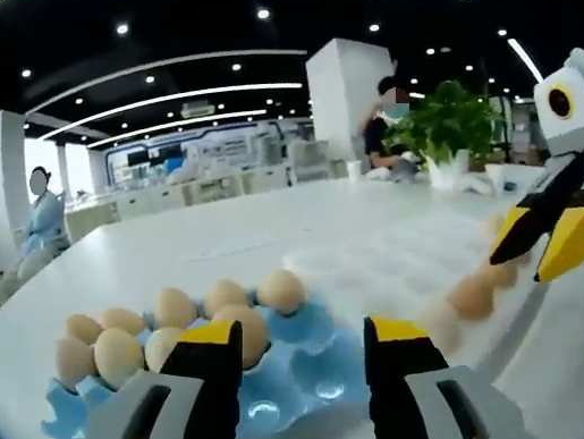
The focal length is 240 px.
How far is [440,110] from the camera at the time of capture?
0.54m

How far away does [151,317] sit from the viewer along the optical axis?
168 millimetres

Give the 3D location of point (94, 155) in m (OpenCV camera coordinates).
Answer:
(-6.023, -1.824, 5.296)

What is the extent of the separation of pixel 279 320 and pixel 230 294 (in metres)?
0.04

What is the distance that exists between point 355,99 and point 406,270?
346.9cm

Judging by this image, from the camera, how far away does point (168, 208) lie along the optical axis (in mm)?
2371

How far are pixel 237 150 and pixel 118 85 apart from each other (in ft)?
11.67

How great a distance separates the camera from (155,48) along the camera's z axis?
8.037 ft

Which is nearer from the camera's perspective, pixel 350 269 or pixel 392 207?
pixel 350 269

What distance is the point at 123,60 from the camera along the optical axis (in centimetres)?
238.7

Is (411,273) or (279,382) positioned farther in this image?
(411,273)

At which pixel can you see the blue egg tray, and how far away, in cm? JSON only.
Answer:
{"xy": [301, 366], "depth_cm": 12.9}

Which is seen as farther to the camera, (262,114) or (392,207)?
(262,114)

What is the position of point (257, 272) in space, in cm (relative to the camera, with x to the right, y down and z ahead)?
(-4.8, 7.5, 33.0)

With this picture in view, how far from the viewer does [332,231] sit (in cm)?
45.1

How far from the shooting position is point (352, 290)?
0.20 m

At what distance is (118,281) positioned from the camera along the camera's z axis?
321mm

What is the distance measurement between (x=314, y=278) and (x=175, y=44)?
3.92m
